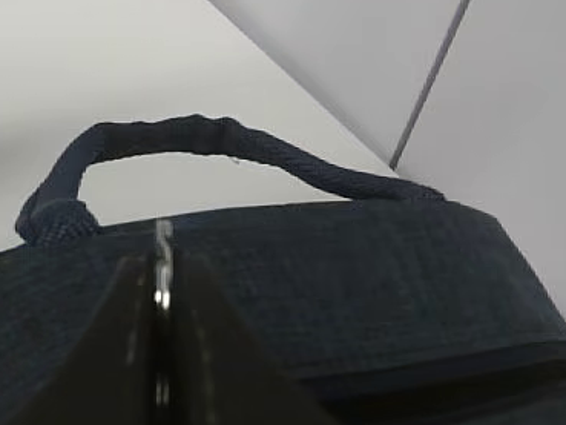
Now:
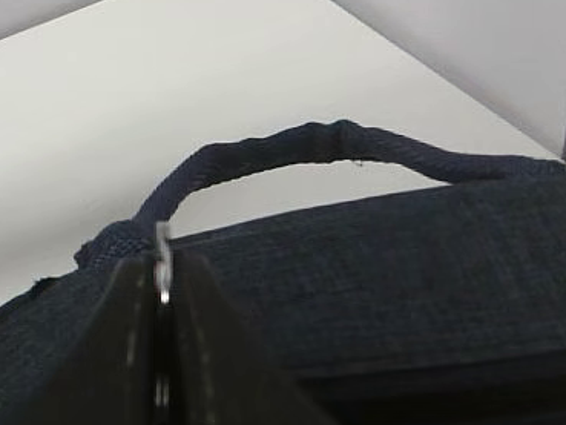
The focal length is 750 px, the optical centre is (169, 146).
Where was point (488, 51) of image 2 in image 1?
[340, 61]
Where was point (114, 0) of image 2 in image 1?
out of view
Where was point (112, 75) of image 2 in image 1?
out of view
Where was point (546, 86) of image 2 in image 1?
[387, 100]
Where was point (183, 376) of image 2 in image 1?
on the gripper
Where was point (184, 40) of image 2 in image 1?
[52, 2]
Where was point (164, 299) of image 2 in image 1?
on the gripper
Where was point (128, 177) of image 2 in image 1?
out of view
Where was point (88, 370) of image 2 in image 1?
on the gripper
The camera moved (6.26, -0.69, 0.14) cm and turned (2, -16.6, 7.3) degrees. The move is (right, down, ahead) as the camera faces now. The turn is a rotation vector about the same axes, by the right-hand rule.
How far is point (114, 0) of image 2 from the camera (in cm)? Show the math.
In image 1: out of view, so can't triangulate
Depth ≈ 74.5 cm
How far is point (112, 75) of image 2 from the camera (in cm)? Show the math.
In image 1: out of view, so can't triangulate
Depth ≈ 64.0 cm
